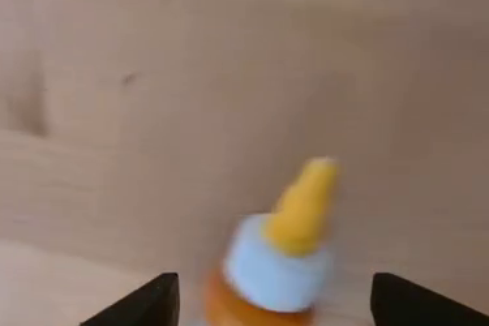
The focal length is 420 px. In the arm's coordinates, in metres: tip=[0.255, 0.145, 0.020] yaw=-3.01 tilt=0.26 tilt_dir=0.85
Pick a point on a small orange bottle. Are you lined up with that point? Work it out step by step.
Small orange bottle: pixel (262, 300)
Spot straight below the gripper: (283, 283)
Error right in the image ≈ -0.005 m
Error up in the image ≈ -0.005 m
Image right, in the arm's axes = (cos(yaw), sin(yaw)) = (cos(-3.01), sin(-3.01)) = (-0.991, -0.131)
Image up, in the arm's axes = (-sin(yaw), cos(yaw)) = (0.131, -0.991)
Move = error right × image right + error up × image up = -0.005 × (-0.991, -0.131) + (-0.005) × (0.131, -0.991) = (0.004, 0.006) m
Goal = tip + move = (0.255, 0.145) + (0.004, 0.006) = (0.259, 0.151) m
Length of the move = √(0.004² + 0.006²) = 0.007 m
Lined up (within 0.02 m)? 0.007 < 0.02, so yes
